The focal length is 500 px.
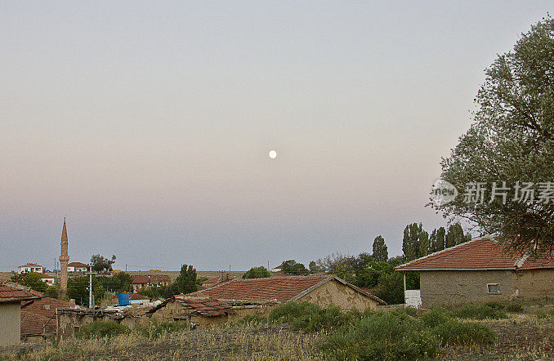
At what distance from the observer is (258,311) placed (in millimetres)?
20730

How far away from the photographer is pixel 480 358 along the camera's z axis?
29.0ft

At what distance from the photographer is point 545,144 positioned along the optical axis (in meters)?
10.3

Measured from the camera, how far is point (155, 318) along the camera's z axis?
20157 mm

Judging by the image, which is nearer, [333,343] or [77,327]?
[333,343]

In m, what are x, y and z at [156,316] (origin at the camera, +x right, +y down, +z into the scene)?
(-4.96, 5.60, 20.75)

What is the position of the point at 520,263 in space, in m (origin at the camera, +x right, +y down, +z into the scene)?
(12.15, 4.13, 24.82)

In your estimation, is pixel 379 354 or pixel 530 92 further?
pixel 530 92

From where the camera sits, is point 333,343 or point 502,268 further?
point 502,268

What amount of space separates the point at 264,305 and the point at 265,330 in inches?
323

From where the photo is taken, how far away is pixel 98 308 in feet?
82.5

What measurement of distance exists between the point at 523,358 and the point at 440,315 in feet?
10.0

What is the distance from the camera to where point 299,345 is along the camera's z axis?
10548mm

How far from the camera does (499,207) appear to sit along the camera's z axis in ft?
37.4

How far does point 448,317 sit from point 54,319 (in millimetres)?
27143

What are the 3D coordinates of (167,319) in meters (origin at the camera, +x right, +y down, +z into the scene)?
(-4.18, 5.30, 19.16)

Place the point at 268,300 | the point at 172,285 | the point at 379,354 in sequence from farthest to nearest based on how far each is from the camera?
the point at 172,285, the point at 268,300, the point at 379,354

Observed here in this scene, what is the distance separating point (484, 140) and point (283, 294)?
15.5 m

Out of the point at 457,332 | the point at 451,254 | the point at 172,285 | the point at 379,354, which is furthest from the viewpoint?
the point at 172,285

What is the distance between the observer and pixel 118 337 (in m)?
13.2

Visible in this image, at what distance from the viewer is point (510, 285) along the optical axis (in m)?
24.7

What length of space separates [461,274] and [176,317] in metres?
15.7

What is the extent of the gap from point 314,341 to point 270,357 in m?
1.89
